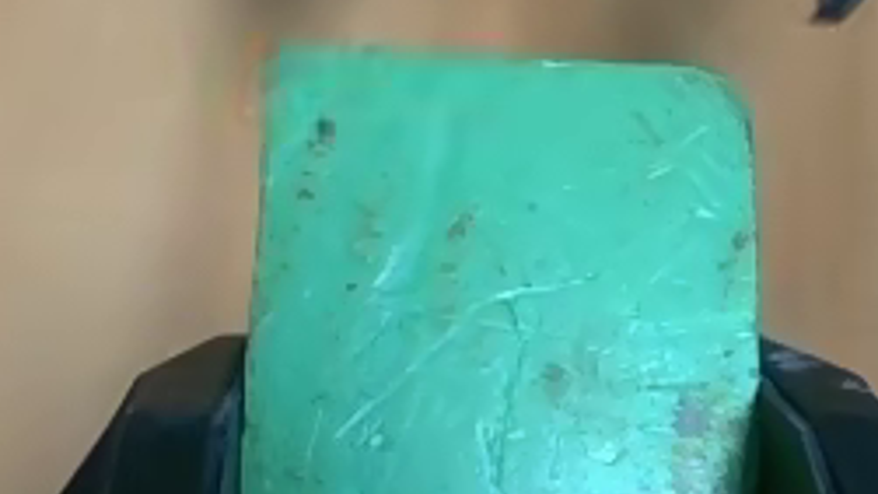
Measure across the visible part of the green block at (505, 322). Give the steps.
True size ≈ 3.9 cm
Opposite edges: (251, 307), (757, 337)
Size in pixels = √((757 − 251)² + (337 − 307)²) = 507 px
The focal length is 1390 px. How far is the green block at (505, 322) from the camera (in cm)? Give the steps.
Depth = focal length × true size ÷ size in pixels = 1390 × 3.9 ÷ 507 = 10.7 cm
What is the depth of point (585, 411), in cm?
10.5
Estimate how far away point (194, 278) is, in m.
0.272
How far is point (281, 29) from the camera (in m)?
0.300
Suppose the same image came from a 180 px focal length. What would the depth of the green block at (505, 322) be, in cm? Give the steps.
Depth = focal length × true size ÷ size in pixels = 180 × 3.9 ÷ 507 = 1.4 cm
